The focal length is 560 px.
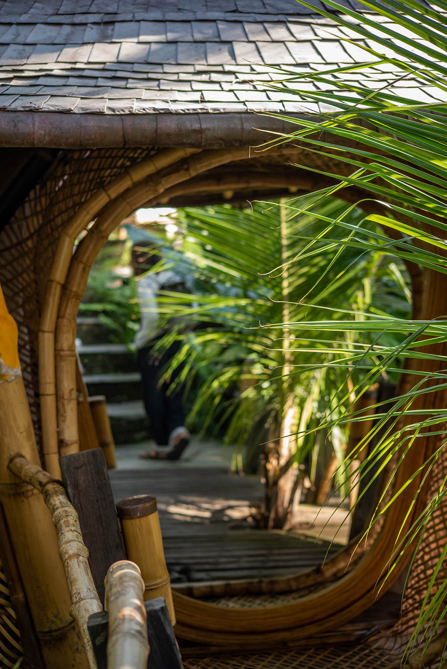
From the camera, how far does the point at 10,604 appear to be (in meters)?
1.31

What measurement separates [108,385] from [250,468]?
2748 mm

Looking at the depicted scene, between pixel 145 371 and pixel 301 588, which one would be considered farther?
pixel 145 371

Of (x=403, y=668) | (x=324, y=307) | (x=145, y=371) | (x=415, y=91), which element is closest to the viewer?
(x=324, y=307)

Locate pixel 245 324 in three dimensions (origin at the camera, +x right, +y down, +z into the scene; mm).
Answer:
(125, -57, 3188)

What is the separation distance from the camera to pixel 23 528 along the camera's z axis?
1.30m

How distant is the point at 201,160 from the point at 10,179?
586 millimetres

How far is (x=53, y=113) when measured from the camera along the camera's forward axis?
1.31 meters

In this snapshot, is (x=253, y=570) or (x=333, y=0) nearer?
(x=333, y=0)

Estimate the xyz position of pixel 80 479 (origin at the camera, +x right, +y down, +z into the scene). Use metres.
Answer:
(-0.31, 0.31, 1.21)

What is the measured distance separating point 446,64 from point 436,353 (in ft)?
2.66

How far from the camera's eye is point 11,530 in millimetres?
1328

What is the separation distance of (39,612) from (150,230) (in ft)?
15.1

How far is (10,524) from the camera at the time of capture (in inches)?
52.4

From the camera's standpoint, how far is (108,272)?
28.0 ft

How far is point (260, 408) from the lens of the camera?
3.37 m

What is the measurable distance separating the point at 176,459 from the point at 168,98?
3978 millimetres

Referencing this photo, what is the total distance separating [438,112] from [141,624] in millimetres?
1401

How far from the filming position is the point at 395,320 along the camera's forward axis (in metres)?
0.84

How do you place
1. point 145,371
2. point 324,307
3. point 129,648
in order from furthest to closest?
point 145,371
point 324,307
point 129,648

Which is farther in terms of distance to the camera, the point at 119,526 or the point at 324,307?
the point at 119,526

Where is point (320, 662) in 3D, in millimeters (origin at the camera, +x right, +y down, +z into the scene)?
(304, 1033, 1751)

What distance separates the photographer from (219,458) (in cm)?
523
